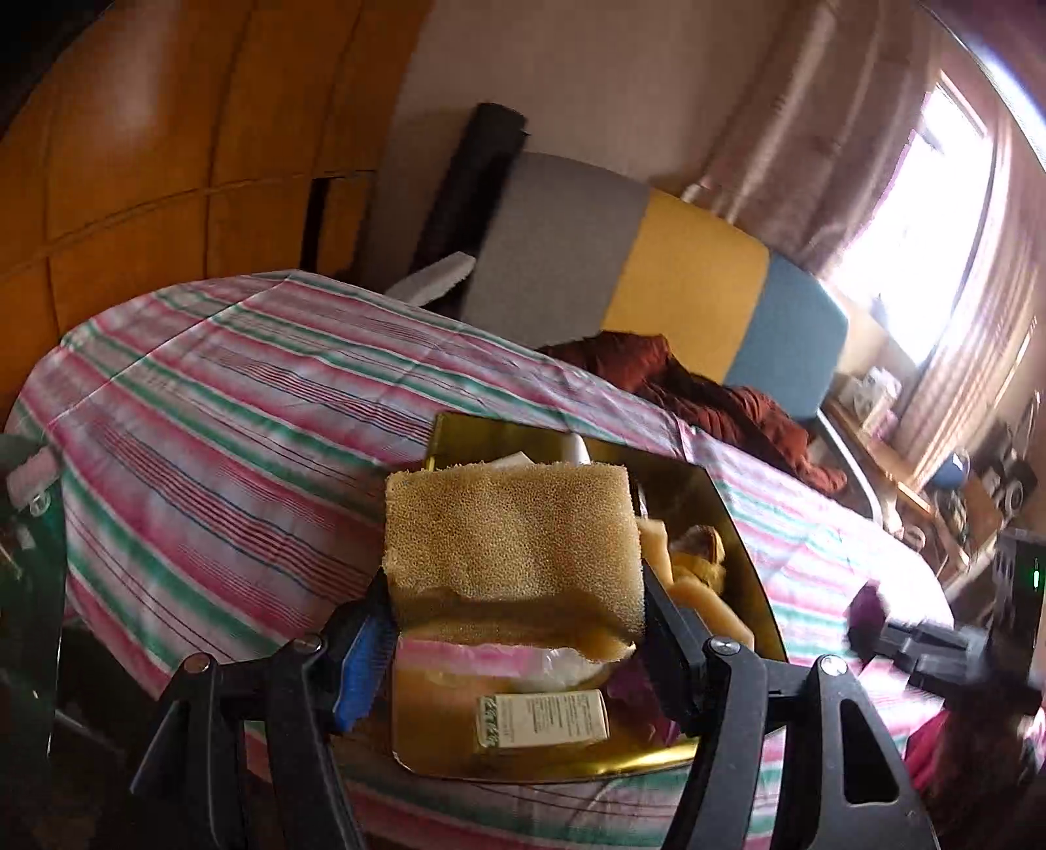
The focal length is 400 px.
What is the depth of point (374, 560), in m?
0.269
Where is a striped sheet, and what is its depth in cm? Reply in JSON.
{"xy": [230, 426], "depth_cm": 31.2}
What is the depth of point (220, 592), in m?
0.204
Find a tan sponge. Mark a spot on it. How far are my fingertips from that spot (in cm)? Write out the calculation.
Where the fingertips would meet: pixel (513, 560), depth ≈ 13.1 cm
Tan sponge: pixel (517, 553), depth ≈ 9.4 cm
Forward = object depth − fingertip depth = 9.4 − 13.1 = -3.7 cm
Right of the fingertips ≈ 0.1 cm
Down from the fingertips ≈ -1.2 cm
Distance = √(forward² + right² + down²) = √((-3.7)² + 0.1² + (-1.2)²) = 3.9 cm
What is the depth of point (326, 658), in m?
0.068
